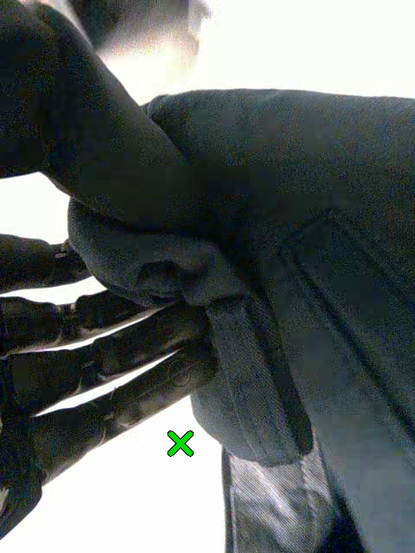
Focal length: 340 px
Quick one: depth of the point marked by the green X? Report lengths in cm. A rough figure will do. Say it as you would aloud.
Fifty-nine centimetres
